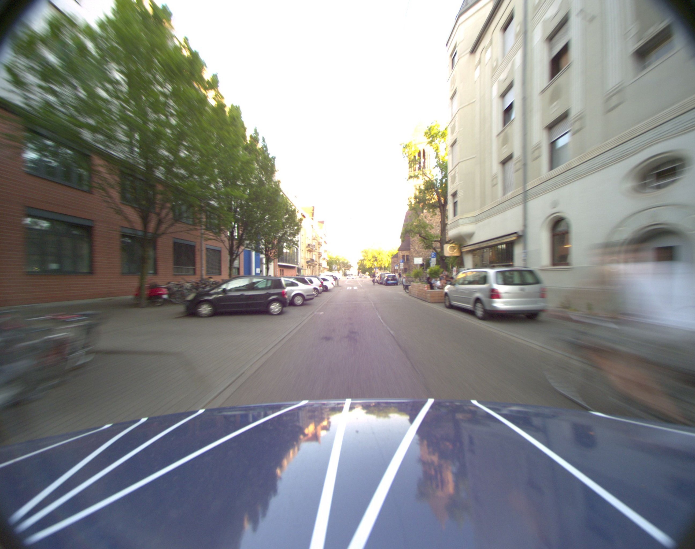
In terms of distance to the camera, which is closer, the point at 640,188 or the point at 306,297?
the point at 640,188

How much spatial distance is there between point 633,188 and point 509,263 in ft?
43.1

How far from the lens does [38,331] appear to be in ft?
10.6

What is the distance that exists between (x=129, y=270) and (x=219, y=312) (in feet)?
28.3

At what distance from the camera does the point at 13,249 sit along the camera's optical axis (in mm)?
8677

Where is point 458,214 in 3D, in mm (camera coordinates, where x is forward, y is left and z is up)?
(16688, -7468, 4288)

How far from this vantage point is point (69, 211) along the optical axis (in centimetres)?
1038

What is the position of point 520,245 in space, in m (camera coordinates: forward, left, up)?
(11.51, -8.12, 1.50)

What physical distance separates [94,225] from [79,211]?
754 millimetres

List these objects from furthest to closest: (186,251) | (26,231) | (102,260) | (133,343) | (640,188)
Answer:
(186,251)
(102,260)
(26,231)
(640,188)
(133,343)

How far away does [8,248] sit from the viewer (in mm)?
8560

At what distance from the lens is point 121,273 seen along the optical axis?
1283cm

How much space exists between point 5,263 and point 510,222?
20519 mm

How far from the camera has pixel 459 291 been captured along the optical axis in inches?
354

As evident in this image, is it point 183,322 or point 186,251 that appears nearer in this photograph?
point 183,322

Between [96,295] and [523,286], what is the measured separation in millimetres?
17780

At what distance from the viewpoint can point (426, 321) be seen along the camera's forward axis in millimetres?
8602

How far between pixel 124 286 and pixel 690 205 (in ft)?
69.3

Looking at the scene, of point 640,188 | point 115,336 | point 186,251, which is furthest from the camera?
point 186,251

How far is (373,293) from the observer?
67.7ft

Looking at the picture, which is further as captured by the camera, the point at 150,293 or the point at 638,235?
the point at 150,293

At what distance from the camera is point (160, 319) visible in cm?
863

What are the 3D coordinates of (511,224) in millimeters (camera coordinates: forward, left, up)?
(12191, -8106, 2647)
